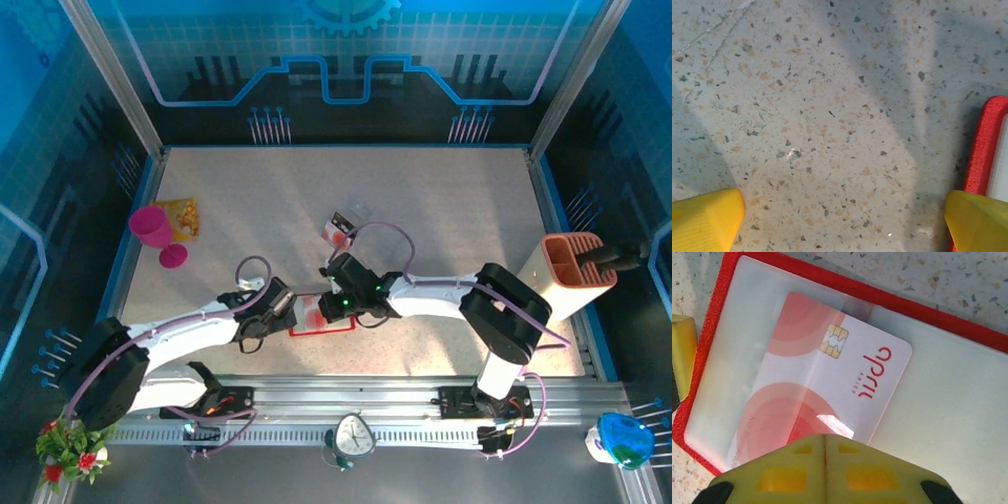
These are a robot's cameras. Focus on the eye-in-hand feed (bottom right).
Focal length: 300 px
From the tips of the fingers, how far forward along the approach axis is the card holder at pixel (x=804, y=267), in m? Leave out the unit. 0.053
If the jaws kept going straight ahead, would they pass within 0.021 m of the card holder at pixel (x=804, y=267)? no
